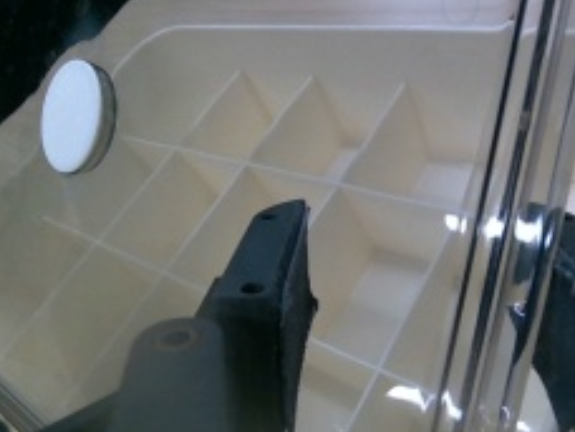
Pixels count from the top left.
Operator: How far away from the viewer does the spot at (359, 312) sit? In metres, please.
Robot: 0.229 m
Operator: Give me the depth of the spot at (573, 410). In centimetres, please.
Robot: 7.4 cm
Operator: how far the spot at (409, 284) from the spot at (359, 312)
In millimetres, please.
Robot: 24 mm
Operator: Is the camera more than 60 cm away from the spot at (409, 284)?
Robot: no
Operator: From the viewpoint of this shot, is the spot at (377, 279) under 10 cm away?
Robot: no
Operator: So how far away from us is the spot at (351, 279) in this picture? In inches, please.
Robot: 9.2 in
